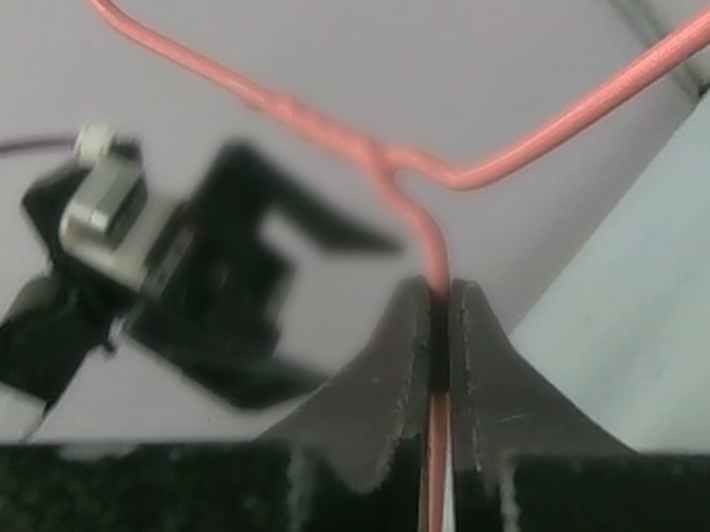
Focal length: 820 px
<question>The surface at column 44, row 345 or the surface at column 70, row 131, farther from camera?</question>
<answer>The surface at column 70, row 131</answer>
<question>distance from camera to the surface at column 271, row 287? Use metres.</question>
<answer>Approx. 0.561 m</answer>
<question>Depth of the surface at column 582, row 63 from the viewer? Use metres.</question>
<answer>Approx. 0.994 m</answer>
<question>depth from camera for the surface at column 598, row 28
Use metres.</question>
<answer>Approx. 0.989 m</answer>
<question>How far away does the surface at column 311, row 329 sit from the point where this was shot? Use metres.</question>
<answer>Approx. 0.983 m</answer>
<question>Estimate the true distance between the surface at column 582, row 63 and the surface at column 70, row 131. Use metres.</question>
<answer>Approx. 0.605 m</answer>
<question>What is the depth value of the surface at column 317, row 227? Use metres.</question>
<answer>Approx. 0.533 m</answer>
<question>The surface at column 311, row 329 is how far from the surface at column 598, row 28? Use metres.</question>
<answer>Approx. 0.520 m</answer>
